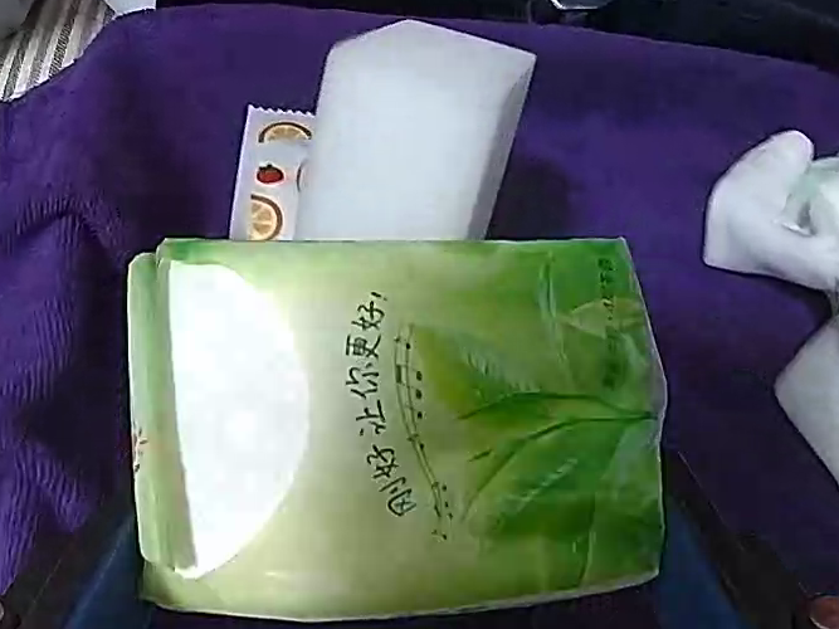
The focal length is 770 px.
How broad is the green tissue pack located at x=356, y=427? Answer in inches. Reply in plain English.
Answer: The span of the green tissue pack located at x=356, y=427 from edge to edge is 2.0 inches.
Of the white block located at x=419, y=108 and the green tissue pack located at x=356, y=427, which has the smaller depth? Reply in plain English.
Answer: In the comparison between the white block located at x=419, y=108 and the green tissue pack located at x=356, y=427, the closer to the camera is the green tissue pack.
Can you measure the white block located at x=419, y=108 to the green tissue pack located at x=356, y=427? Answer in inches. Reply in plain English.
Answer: A string stretched from the white block located at x=419, y=108 to the green tissue pack located at x=356, y=427 would measure 2.3 inches.
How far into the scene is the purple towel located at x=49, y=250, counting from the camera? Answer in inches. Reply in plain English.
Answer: Along the camera's viewing axis, the purple towel located at x=49, y=250 is 6.2 inches out.
